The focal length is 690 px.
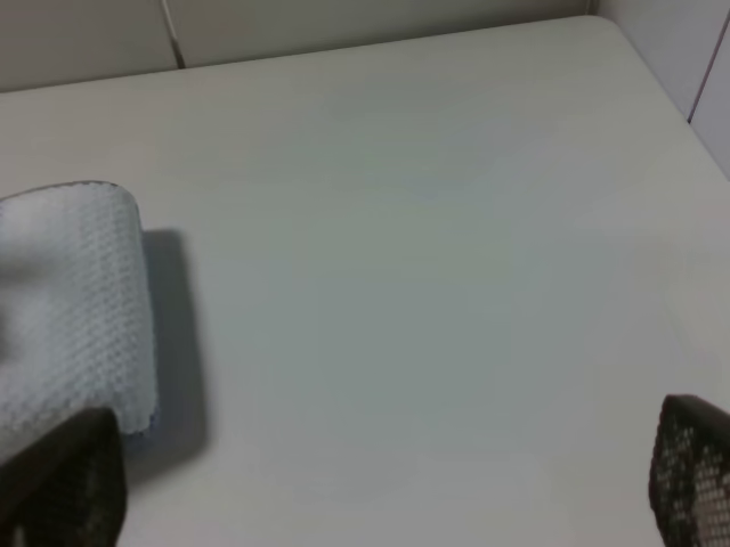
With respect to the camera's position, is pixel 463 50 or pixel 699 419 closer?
pixel 699 419

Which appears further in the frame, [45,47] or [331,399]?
[45,47]

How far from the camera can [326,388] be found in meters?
0.425

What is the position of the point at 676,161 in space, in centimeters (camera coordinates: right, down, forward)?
(23.8, -8.7, 54.0)

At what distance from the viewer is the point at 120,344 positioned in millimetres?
389

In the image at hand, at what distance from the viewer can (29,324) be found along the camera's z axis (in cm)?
39.0

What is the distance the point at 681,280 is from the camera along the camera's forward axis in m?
0.466

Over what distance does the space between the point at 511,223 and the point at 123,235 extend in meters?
0.268

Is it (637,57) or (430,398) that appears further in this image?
(637,57)

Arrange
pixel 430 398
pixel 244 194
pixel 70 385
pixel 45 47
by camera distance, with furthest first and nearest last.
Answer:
pixel 45 47, pixel 244 194, pixel 430 398, pixel 70 385

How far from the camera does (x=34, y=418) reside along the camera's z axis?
13.82 inches

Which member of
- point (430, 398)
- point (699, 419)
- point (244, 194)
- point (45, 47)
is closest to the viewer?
point (699, 419)

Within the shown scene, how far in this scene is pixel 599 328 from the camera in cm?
44.4

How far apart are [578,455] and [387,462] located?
0.351 ft

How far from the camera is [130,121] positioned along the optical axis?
23.68 inches

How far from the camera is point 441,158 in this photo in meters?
0.554

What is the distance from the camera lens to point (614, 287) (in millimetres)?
465

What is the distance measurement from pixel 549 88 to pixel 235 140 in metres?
0.273

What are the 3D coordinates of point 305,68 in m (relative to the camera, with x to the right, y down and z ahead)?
(-0.058, -0.190, 0.642)

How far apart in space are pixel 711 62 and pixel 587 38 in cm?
14.8

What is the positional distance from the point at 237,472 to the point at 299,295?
0.127 metres

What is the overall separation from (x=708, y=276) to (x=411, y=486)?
0.814 ft

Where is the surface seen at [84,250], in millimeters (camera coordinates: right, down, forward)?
(-173, -15, 428)
